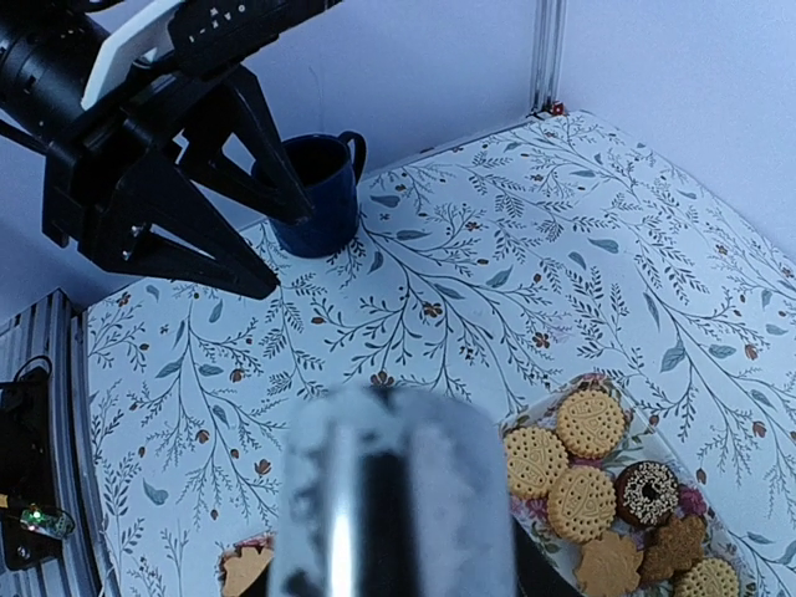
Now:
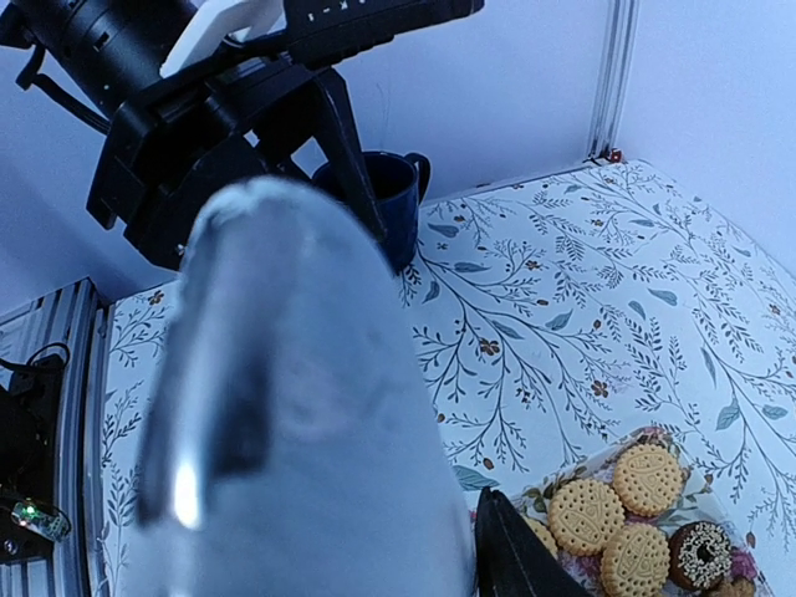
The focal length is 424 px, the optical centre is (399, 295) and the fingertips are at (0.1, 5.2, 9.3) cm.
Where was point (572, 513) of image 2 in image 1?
[516, 460]
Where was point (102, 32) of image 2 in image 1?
[29, 76]
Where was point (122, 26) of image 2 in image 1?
[46, 67]
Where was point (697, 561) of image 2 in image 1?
[642, 499]
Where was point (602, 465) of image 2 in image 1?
[545, 413]
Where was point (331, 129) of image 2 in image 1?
[246, 125]
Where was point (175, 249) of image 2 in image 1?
[122, 256]
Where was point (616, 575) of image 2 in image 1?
[561, 515]
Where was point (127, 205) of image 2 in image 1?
[74, 225]
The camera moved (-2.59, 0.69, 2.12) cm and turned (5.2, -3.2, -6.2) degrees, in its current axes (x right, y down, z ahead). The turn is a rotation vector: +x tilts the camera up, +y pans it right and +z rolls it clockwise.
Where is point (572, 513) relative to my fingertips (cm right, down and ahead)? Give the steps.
In image 1: (516, 460)
Lens distortion: too large to triangulate
Estimated depth ≈ 20.8 cm
Right of the camera ≈ 10.0 cm
Down from the camera ≈ 12.5 cm
From the fingertips = (right, down, depth) - fingertips = (10.0, 12.5, 20.8) - (0.1, 5.2, 9.3) = (9.9, 7.3, 11.5) cm
Would the fingertips close on that exact spot? no
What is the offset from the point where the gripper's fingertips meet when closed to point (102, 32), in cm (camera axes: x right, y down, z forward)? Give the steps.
In image 1: (29, 76)
Lens distortion: too large to triangulate
Estimated depth ≈ 10.3 cm
Right of the camera ≈ -10.4 cm
Down from the camera ≈ -9.2 cm
From the fingertips = (right, down, depth) - fingertips = (-10.4, -9.2, 10.3) - (0.1, 5.2, 9.3) = (-10.5, -14.4, 1.0) cm
Would the fingertips close on that exact spot? no
